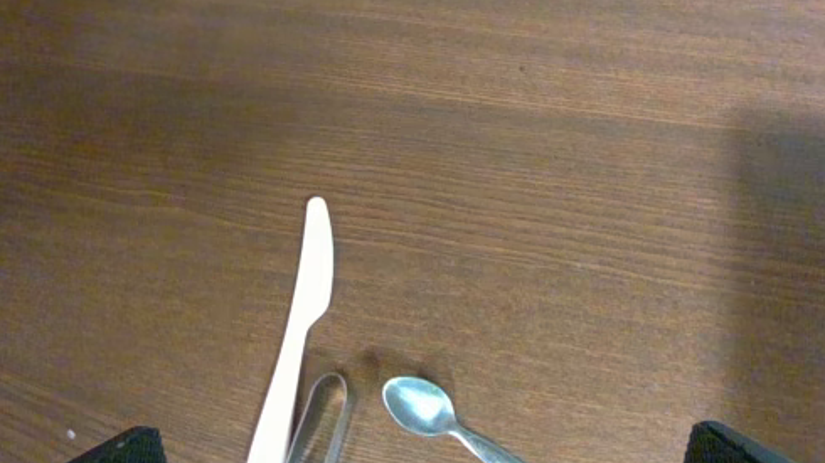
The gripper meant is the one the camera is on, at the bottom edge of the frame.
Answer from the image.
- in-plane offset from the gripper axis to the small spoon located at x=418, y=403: 6 mm to the left, 135 mm down
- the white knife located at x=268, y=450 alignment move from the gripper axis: 92 mm to the left, 163 mm down
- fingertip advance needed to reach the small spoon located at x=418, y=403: 170 mm
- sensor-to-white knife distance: 313 mm
